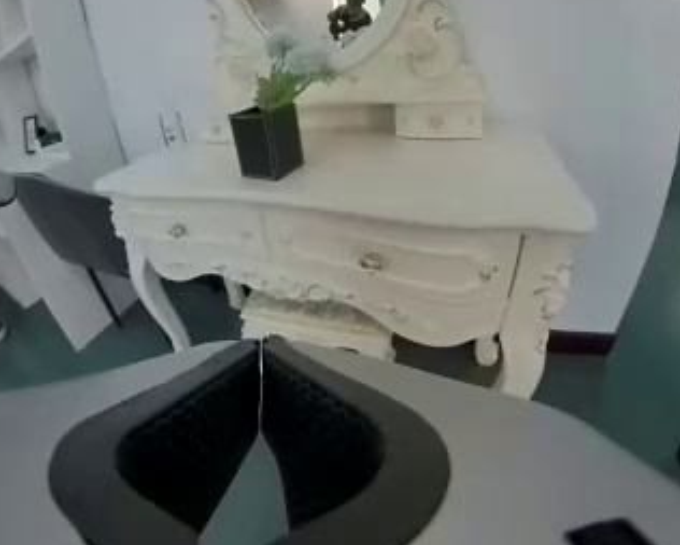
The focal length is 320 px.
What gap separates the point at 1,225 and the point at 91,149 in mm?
469

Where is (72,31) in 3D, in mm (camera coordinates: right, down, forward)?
(-992, -860, 726)

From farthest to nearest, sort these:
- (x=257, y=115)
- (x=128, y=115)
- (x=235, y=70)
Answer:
(x=128, y=115)
(x=235, y=70)
(x=257, y=115)

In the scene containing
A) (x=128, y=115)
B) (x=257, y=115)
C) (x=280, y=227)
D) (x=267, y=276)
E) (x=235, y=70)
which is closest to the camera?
(x=257, y=115)

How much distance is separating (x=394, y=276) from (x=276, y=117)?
31.2cm

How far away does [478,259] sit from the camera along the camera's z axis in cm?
44.0

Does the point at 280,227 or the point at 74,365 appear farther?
the point at 74,365

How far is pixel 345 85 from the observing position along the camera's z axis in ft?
2.13

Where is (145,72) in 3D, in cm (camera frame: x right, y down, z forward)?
(-66.6, -67.2, 84.5)

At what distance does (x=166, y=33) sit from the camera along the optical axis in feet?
2.38

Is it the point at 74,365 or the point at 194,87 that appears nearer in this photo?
the point at 194,87

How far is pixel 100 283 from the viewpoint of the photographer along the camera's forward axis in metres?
1.12

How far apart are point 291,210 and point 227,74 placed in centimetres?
55.7

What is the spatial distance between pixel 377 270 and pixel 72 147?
48.69 inches

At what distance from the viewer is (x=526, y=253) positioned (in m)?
0.44

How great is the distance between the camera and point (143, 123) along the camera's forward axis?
997mm

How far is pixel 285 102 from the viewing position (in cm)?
48.3

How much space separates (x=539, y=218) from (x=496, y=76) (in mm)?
434

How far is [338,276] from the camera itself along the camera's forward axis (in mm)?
560

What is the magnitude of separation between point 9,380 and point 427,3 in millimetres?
1975

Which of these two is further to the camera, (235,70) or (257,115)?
(235,70)

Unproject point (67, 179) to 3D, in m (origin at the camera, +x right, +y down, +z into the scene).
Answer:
(-1.045, -0.304, 0.950)

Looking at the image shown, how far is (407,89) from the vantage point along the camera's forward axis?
0.59 metres
